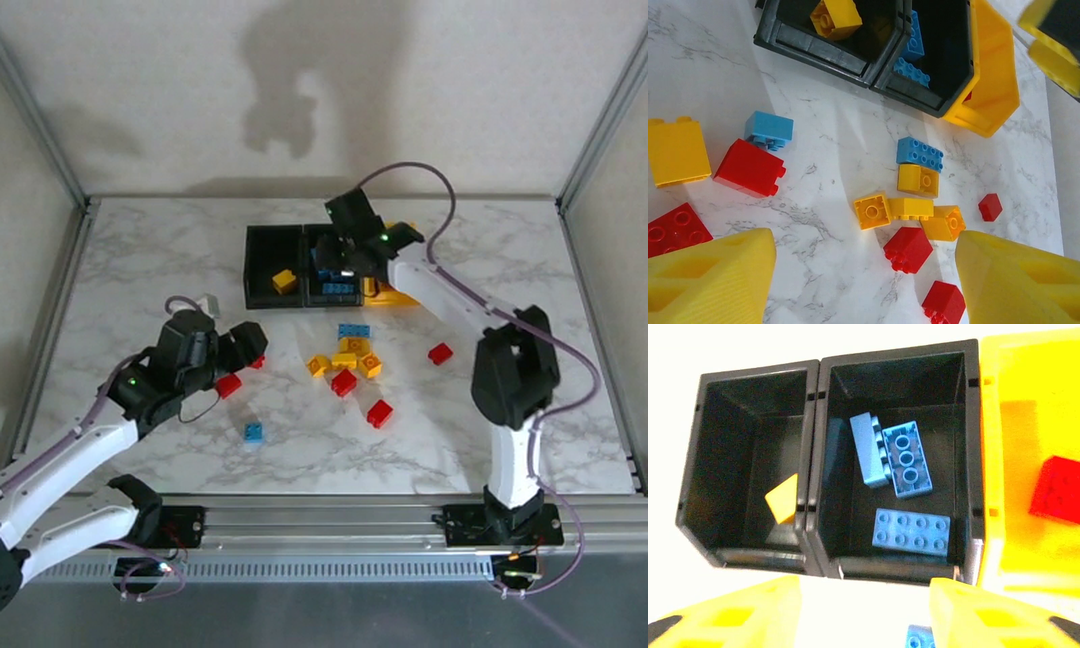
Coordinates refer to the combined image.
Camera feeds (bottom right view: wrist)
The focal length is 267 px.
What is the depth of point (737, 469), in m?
0.279
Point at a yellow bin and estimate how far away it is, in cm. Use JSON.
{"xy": [1026, 432], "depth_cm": 23.6}
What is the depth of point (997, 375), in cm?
17.9
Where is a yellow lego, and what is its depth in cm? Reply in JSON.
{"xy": [783, 498], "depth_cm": 24.8}
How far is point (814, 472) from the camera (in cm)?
19.8
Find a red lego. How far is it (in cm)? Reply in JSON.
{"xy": [1056, 489], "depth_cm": 20.5}
